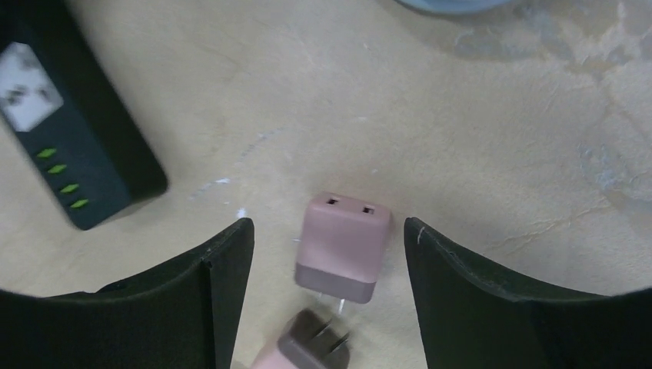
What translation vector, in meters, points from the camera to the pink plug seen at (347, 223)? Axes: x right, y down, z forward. (0.007, 0.016, 0.159)
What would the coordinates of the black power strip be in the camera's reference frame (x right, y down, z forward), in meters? (-0.138, -0.039, 0.169)
